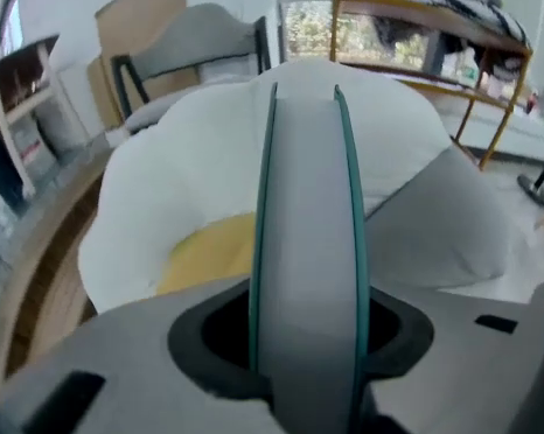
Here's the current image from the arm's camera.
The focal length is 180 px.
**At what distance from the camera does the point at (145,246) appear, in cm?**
Maybe 32.8 cm.

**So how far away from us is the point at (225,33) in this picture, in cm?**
The depth is 45.7 cm.

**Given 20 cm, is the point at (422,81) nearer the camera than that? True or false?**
false

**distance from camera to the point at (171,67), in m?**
Its depth is about 0.511 m.

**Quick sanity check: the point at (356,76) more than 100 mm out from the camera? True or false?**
true

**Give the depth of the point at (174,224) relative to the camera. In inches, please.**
The camera is 14.1 in from the point at (174,224).

